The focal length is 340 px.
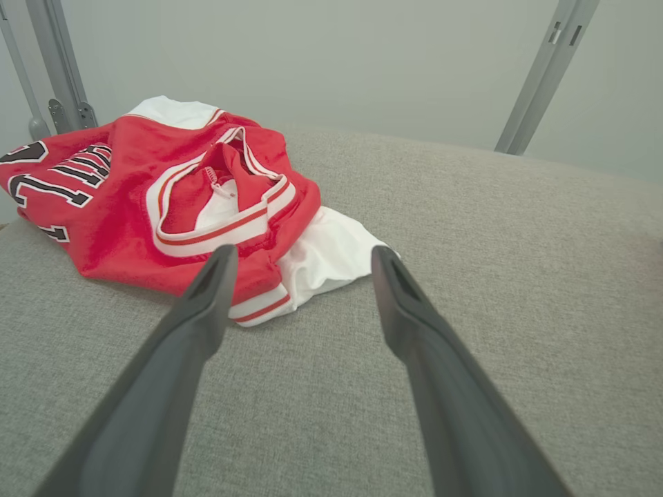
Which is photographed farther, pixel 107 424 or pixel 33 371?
pixel 33 371

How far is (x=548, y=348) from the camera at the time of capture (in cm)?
20.2

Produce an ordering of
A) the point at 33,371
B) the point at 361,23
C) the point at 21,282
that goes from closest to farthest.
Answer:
1. the point at 33,371
2. the point at 21,282
3. the point at 361,23

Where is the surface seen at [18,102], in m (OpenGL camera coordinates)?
(-0.554, 0.260, -0.515)

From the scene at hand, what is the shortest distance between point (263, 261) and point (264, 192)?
0.064 metres

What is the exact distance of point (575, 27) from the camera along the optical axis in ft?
2.017

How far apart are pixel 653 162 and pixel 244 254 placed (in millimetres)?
1012

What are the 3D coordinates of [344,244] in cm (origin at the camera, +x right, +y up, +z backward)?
(0.9, 0.3, -22.3)

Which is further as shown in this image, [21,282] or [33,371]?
[21,282]

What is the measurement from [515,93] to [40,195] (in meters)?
0.801

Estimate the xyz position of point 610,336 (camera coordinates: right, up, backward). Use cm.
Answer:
(16.6, -5.2, -21.4)

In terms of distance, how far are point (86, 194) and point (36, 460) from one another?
156 mm

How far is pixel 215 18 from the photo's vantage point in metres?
0.572

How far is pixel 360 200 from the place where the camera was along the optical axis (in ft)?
0.938

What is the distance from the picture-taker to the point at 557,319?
21.8 cm

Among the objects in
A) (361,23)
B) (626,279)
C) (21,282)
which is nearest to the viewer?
(21,282)

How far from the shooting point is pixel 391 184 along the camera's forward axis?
1.025 feet

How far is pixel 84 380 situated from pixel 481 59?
0.769m

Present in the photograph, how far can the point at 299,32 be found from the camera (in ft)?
1.973

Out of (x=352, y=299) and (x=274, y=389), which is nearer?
(x=274, y=389)

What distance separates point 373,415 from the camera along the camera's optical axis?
16.3 cm

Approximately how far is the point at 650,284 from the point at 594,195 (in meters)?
0.129

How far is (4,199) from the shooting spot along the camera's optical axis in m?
0.508
